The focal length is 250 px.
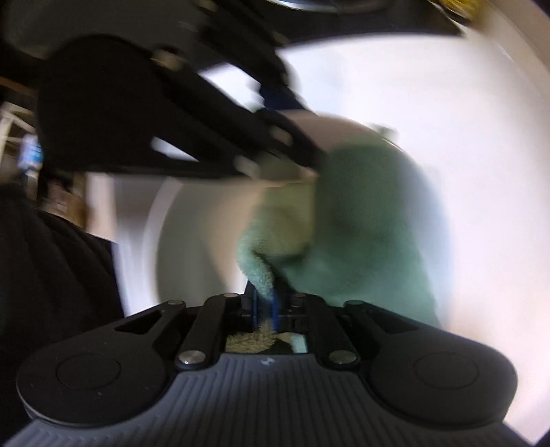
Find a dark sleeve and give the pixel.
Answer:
(51, 267)

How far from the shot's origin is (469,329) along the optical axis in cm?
17.5

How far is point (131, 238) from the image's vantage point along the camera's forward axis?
0.241 meters

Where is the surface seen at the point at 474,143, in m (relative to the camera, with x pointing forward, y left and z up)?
(0.209, -0.231, 0.087)

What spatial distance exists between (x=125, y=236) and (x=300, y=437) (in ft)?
0.866

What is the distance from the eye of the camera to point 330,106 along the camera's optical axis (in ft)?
0.784

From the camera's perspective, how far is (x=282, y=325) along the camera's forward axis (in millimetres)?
91

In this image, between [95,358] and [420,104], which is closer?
[95,358]

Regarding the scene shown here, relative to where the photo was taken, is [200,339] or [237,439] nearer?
[237,439]

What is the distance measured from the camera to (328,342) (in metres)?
0.062

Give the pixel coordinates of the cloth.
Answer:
[360, 224]

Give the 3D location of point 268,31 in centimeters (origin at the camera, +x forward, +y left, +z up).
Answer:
(13.6, 0.0, 12.6)

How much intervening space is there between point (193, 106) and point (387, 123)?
20.5 cm

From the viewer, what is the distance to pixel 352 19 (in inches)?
10.24

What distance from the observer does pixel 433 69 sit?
0.232m

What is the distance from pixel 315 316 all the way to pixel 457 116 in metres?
0.288

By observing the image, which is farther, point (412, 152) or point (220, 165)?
point (412, 152)

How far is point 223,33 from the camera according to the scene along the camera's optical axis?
11.3 cm

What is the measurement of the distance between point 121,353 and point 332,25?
382 millimetres

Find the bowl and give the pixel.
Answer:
[199, 224]
